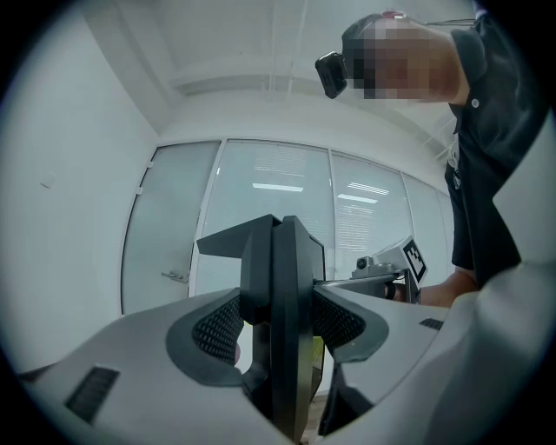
Estimate the real-world distance between the point at column 208, row 120 and the point at column 195, row 134.
Answer:
around 27.4cm
In this picture, how far from the camera is the point at column 195, row 134?
Answer:
around 119.2cm
If I drew a straight line from the point at column 305, row 158 to the point at column 165, row 278, how long would it be?
Answer:
around 169.5cm
Is it the point at column 327, row 267 or the point at column 343, row 171 that's closer to the camera?
Answer:
the point at column 327, row 267
Which of the point at column 305, row 158 and the point at column 165, row 278 is at the front, depth-wise?
Answer:
the point at column 165, row 278
distance camera the point at column 208, row 120
Answer:
around 126.1cm
What's the range from the camera to the point at column 324, row 182?
Answer:
around 117.2cm
